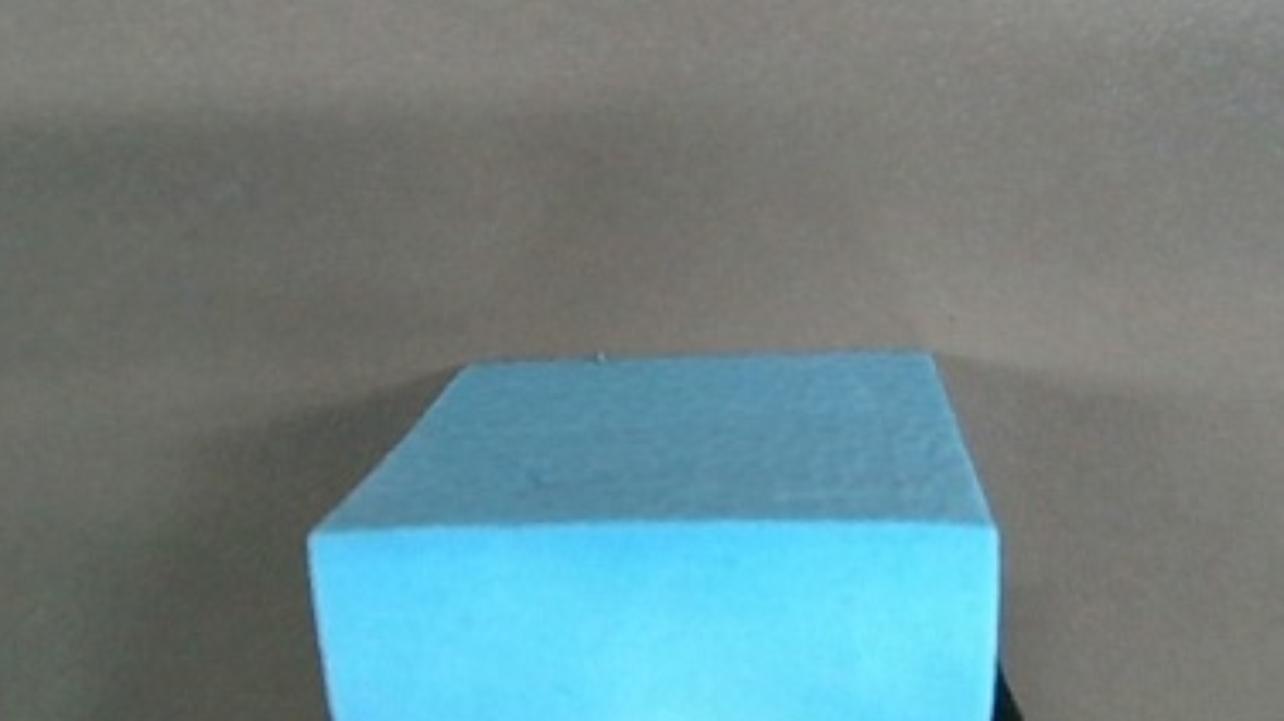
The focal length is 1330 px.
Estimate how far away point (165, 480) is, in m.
0.170
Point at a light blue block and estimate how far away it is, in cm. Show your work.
Pixel: (660, 613)
Opposite edges: (328, 682), (990, 667)
Size in the image = sqrt((990 - 328)**2 + (682 - 667)**2) = 662 px
Physical size ~ 5.6 cm
Depth = focal length * physical size / size in the image = 1330 * 5.6 / 662 = 11.3 cm
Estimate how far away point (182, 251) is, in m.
0.167
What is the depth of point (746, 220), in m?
0.166
